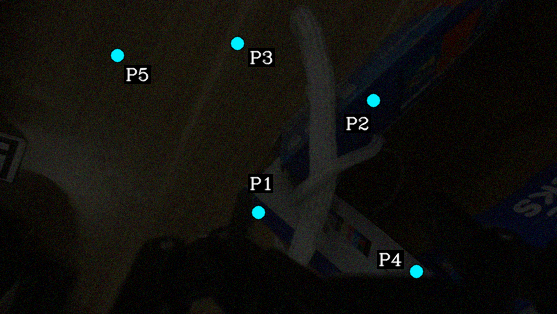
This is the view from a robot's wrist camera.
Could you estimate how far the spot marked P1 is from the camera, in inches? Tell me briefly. That's 7 in.
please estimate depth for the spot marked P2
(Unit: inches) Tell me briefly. Estimated at 7 in.
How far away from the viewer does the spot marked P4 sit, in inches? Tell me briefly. That's 9 in.
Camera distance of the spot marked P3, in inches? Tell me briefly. 15 in or so.
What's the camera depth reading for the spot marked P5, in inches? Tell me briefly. Estimated at 16 in.
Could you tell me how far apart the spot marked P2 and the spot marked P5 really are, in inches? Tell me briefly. They're about 14 in apart.
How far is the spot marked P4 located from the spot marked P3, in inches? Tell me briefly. ~12 in
